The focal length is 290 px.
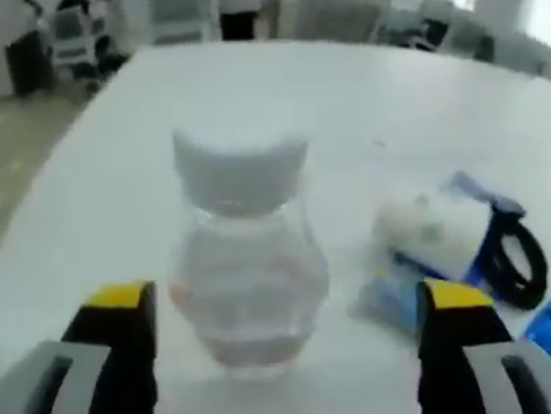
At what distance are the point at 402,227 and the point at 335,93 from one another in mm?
367

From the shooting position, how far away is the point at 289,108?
1.437 ft

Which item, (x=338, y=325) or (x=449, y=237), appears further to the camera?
(x=338, y=325)

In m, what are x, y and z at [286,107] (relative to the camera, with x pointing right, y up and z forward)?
(0.017, 0.157, 0.441)

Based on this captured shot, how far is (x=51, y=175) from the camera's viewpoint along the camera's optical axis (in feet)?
0.995

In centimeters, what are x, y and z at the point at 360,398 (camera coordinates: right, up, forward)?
(5.6, -13.4, 16.3)

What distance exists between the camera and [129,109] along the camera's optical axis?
16.81 inches

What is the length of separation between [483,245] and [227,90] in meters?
0.454

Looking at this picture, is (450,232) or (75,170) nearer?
(450,232)

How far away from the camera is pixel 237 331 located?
0.335 feet

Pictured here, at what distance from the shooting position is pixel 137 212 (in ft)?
0.900

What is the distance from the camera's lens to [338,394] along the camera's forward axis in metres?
0.166

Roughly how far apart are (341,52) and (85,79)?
2.530 m

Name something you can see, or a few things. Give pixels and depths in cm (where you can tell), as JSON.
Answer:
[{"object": "clear jar", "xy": [248, 261]}, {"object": "bench", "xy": [353, 104], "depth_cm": 46.3}]

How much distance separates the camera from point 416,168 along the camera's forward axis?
0.342m

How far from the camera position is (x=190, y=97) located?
17.99 inches

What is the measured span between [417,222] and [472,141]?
33.3cm

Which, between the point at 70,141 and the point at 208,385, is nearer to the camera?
the point at 208,385
